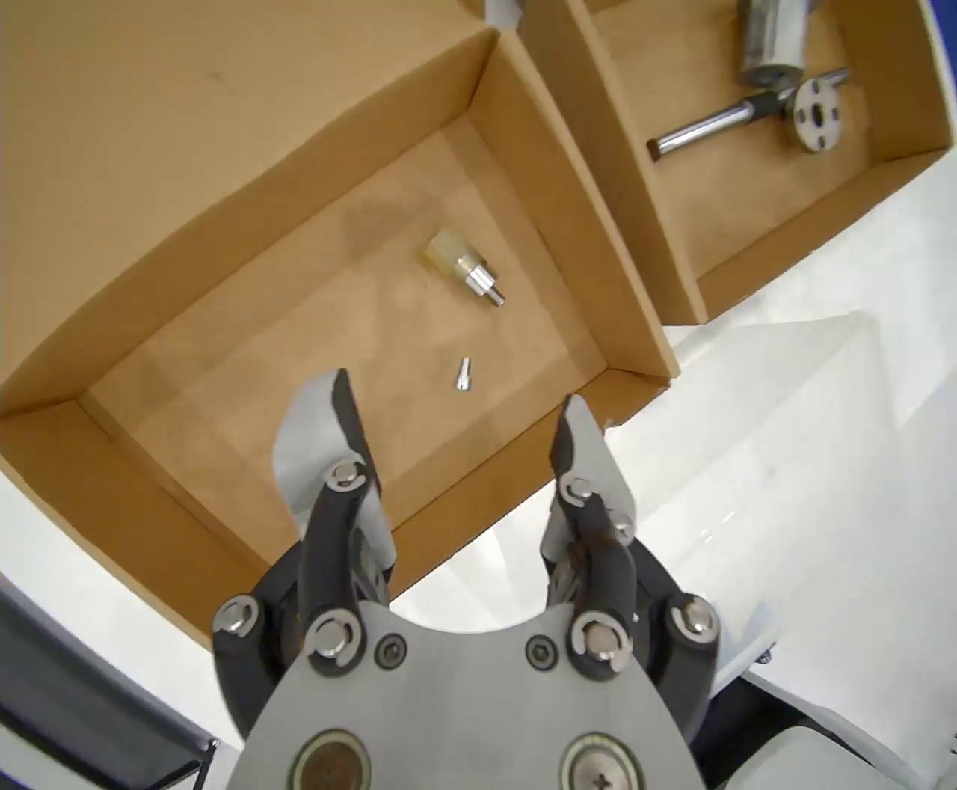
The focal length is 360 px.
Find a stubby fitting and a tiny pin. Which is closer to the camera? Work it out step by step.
Stubby fitting: pixel (462, 270), depth ≈ 22.7 cm
Tiny pin: pixel (462, 372), depth ≈ 25.3 cm
Comparison: 22.7 < 25.3
Closer to the camera: stubby fitting
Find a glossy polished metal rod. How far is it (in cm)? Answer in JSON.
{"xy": [697, 133], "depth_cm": 24.0}
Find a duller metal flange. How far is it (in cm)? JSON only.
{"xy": [802, 133], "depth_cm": 25.2}
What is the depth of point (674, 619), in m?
0.07
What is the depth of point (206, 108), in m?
0.15
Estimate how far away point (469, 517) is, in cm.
23.5
